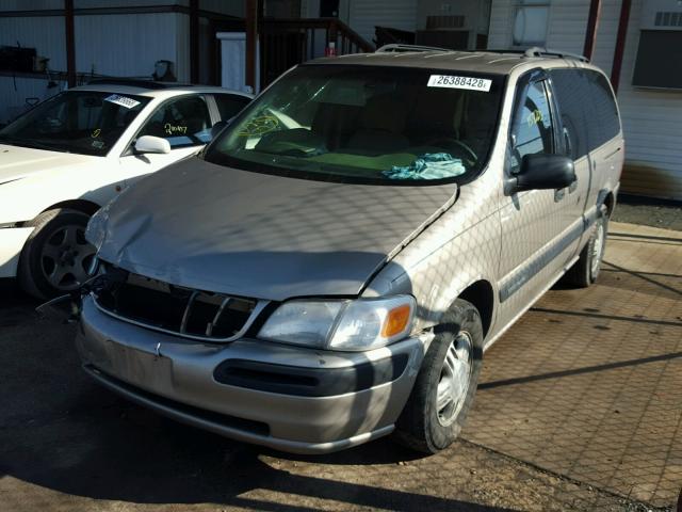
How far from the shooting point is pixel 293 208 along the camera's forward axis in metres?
3.24

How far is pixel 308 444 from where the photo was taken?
107 inches

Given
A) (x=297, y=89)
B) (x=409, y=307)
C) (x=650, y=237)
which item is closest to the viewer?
(x=409, y=307)

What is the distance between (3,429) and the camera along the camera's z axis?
11.4 feet

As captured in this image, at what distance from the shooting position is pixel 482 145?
12.1 feet

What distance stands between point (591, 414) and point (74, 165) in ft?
12.9

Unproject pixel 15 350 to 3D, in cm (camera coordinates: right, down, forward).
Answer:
(-207, 60, 436)

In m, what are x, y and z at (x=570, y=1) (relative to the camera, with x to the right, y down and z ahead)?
(3.65, -4.04, 10.91)

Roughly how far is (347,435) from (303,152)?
71.5 inches

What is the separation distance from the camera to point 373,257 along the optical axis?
2.83 meters

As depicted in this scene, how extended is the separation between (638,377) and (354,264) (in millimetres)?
2539

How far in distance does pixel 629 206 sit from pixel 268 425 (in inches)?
352

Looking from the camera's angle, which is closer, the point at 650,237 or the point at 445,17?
the point at 650,237

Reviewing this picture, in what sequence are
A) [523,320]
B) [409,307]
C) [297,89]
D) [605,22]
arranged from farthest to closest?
1. [605,22]
2. [523,320]
3. [297,89]
4. [409,307]

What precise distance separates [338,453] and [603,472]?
128 centimetres

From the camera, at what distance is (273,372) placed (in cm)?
265

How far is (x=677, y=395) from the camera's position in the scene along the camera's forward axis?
13.6 feet

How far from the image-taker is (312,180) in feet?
11.8

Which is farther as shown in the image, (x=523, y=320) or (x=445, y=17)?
(x=445, y=17)

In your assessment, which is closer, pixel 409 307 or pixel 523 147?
pixel 409 307

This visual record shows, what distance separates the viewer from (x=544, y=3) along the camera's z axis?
11.1m

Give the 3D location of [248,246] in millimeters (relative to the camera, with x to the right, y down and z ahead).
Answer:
(-392, -39, 2918)

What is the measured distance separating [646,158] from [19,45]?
43.8 ft
